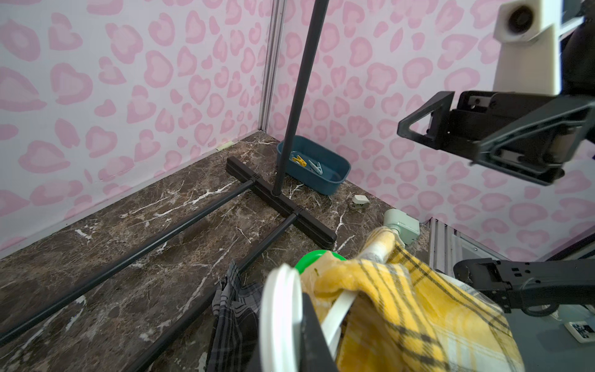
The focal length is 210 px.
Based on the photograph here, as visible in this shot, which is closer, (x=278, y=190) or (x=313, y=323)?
(x=313, y=323)

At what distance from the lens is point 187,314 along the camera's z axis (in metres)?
0.337

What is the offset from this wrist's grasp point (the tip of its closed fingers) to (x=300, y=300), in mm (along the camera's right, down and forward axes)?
(4, -9, -16)

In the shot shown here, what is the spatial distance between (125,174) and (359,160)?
71.8 cm

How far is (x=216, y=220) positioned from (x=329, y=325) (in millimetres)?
468

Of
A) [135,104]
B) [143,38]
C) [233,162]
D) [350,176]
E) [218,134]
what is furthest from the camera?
[350,176]

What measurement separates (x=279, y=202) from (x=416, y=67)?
1.650 feet

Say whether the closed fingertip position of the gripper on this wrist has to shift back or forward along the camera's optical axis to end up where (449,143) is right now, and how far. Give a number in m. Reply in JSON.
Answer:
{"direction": "forward", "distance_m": 0.167}

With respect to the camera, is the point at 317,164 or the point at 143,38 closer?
the point at 143,38

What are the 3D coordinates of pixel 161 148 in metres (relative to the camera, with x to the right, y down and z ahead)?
(-0.353, -0.093, 0.570)

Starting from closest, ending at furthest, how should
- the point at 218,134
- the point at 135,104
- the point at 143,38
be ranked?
the point at 143,38
the point at 135,104
the point at 218,134

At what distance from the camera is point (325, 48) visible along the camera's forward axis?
665 mm

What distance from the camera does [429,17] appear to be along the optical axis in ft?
1.653

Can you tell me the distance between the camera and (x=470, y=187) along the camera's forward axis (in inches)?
24.40

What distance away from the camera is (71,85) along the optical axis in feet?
1.203

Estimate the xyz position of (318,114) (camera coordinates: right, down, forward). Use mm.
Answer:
(105, -250, 781)

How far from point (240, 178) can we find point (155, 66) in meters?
0.319

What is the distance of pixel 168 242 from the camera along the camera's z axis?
44.8cm

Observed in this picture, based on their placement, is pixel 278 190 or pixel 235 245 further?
pixel 278 190

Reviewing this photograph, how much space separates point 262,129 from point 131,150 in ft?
1.663

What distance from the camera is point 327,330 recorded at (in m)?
0.089

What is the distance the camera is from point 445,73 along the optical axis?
1.747 feet

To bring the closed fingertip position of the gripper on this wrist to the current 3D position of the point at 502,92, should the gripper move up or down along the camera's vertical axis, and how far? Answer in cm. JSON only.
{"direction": "up", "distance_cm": 13.8}

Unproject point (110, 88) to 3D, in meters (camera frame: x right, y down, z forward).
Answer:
(-0.360, -0.182, 0.416)

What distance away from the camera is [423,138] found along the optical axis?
0.268m

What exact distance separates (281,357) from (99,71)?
1.790 ft

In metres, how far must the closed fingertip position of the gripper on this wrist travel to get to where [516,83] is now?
0.282
